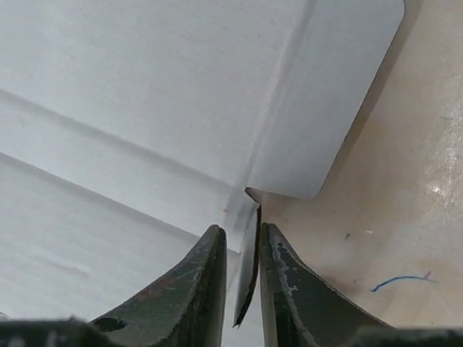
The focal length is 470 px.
whats the distance to the paper box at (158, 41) from the gripper fingers
=> 64 mm
